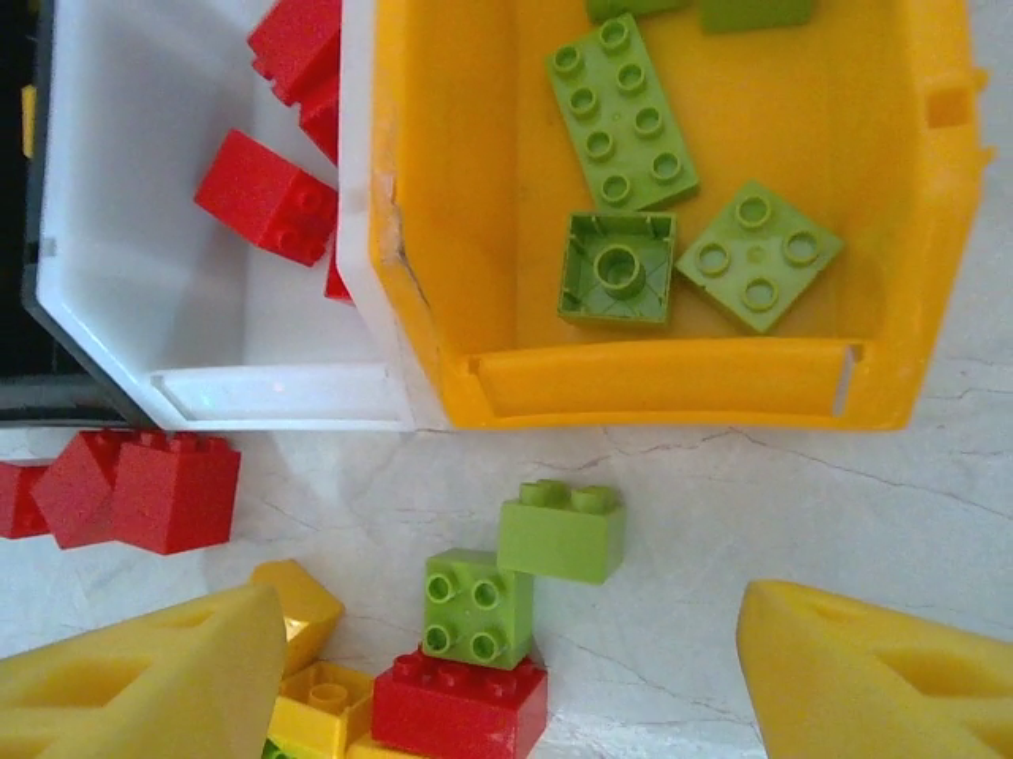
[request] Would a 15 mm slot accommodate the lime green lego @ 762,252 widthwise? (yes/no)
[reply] No
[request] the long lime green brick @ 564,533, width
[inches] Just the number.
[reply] 1.5
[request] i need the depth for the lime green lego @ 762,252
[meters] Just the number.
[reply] 0.169
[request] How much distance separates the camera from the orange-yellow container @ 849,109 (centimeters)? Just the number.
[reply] 15.8
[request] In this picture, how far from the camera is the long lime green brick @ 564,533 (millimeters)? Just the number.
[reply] 175
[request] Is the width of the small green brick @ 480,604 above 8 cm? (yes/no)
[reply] No
